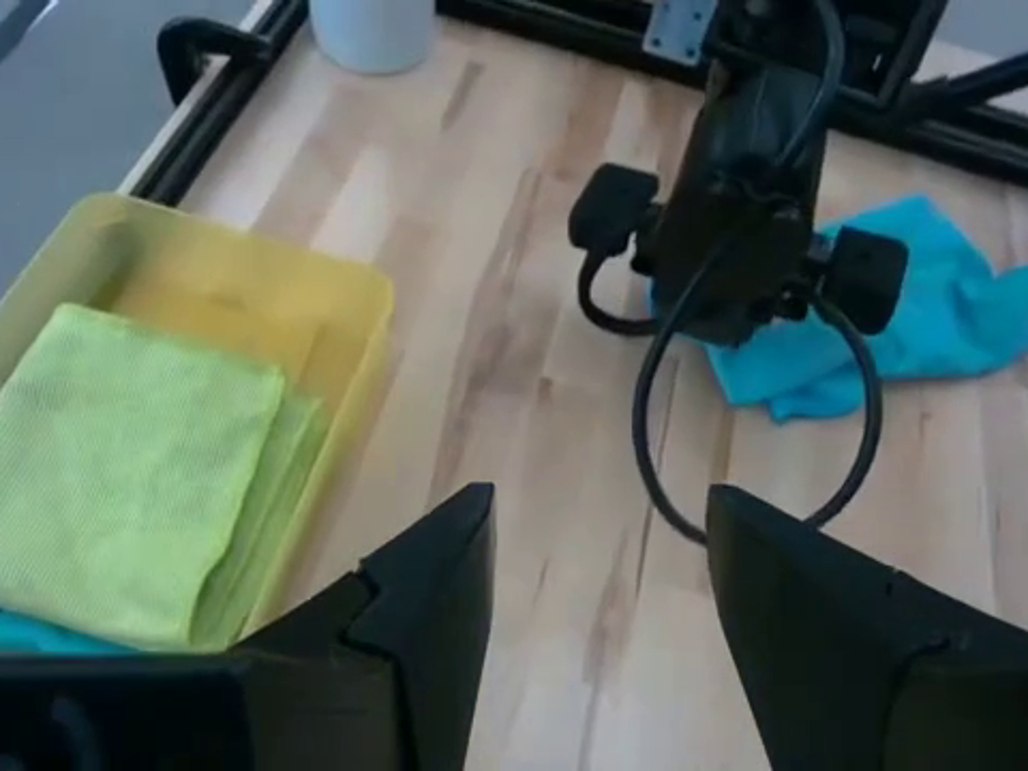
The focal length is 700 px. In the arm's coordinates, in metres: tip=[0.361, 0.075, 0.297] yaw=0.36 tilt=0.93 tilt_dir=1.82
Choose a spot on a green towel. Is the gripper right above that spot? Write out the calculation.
Green towel: pixel (73, 525)
Spot straight below the gripper: (481, 734)
Gap right in the image: about -0.197 m
Gap up in the image: about 0.077 m
Image right, in the arm's axes = (cos(yaw), sin(yaw)) = (cos(0.36), sin(0.36)) = (0.936, 0.352)
Image up, in the arm's axes = (-sin(yaw), cos(yaw)) = (-0.352, 0.936)
Move = gap right * image right + gap up * image up = -0.197 * (0.936, 0.352) + 0.077 * (-0.352, 0.936) = (-0.211, 0.003) m
New position = tip + move = (0.361, 0.075) + (-0.211, 0.003) = (0.150, 0.078) m
Length of the move = sqrt((-0.211)^2 + 0.003^2) = 0.211 m
Lined up (within 0.02 m)? 0.211 >= 0.02, so no
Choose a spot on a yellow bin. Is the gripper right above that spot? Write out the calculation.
Yellow bin: pixel (225, 288)
Spot straight below the gripper: (481, 734)
Gap right in the image: about -0.176 m
Gap up in the image: about 0.249 m
Image right, in the arm's axes = (cos(yaw), sin(yaw)) = (cos(0.36), sin(0.36)) = (0.936, 0.352)
Image up, in the arm's axes = (-sin(yaw), cos(yaw)) = (-0.352, 0.936)
Move = gap right * image right + gap up * image up = -0.176 * (0.936, 0.352) + 0.249 * (-0.352, 0.936) = (-0.252, 0.171) m
New position = tip + move = (0.361, 0.075) + (-0.252, 0.171) = (0.109, 0.246) m
Length of the move = sqrt((-0.252)^2 + 0.171^2) = 0.305 m
Lined up (within 0.02 m)? 0.305 >= 0.02, so no
